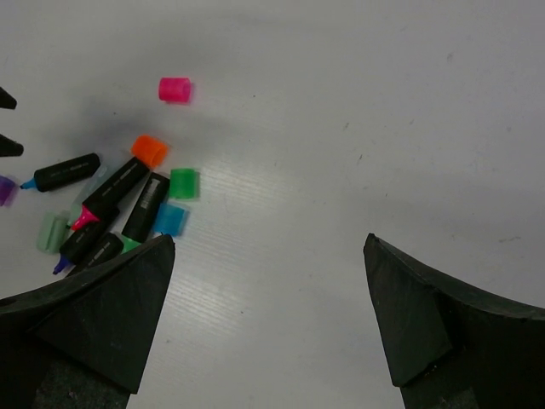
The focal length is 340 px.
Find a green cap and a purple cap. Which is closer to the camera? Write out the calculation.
Green cap: at (184, 179), depth ≈ 34.9 cm
Purple cap: at (8, 185), depth ≈ 39.2 cm
Compare the depths: 34.9 < 39.2
Closer: green cap
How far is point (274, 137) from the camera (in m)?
0.347
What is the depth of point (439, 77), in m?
0.324
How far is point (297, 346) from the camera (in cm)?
31.8
